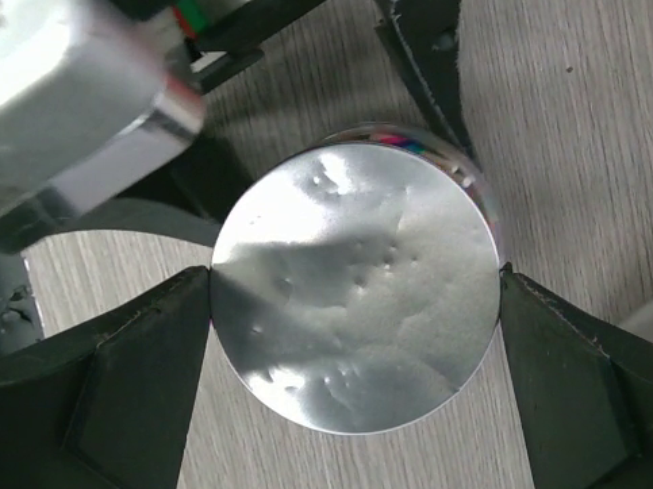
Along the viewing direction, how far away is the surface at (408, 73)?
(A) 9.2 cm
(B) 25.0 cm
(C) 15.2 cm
C
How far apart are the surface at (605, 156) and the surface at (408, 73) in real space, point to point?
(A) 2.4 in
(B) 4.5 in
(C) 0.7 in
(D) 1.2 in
B
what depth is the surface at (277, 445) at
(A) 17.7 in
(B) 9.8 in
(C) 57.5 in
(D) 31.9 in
B
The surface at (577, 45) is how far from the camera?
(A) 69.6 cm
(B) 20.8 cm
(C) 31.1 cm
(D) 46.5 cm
B
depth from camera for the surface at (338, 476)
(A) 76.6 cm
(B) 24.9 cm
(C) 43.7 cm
B
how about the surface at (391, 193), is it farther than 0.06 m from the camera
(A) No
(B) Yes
B
